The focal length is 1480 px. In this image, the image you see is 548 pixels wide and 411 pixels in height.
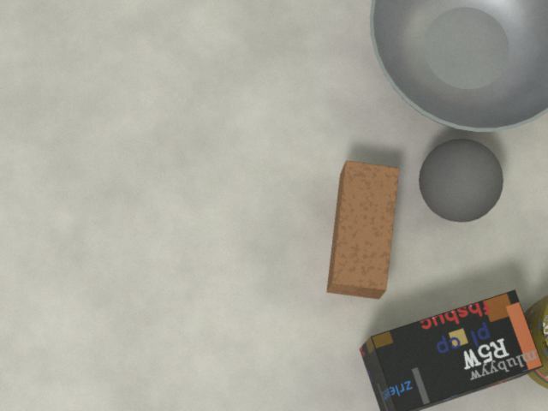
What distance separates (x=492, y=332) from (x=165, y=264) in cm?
26.6

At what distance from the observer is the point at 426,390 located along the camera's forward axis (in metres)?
1.098

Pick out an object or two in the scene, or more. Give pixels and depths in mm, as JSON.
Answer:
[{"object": "ball", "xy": [461, 180], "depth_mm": 1146}]

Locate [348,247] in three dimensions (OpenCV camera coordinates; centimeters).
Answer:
(5.7, 3.3, 114.9)

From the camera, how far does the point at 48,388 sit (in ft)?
3.801

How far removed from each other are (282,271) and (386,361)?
13.3 cm

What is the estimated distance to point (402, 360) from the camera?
110.2 cm

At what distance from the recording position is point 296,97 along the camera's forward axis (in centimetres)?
122.2

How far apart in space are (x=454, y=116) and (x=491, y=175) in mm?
73

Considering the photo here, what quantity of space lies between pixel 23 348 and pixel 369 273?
278 mm

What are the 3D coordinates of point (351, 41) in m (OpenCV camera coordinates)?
(0.065, -0.137, 1.235)

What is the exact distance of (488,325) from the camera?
1.111 meters

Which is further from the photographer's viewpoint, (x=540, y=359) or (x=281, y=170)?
(x=281, y=170)

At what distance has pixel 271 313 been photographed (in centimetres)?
118.1

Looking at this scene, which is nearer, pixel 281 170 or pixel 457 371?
pixel 457 371

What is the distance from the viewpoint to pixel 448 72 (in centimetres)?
123.0

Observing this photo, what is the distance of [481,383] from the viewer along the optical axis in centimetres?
110.2
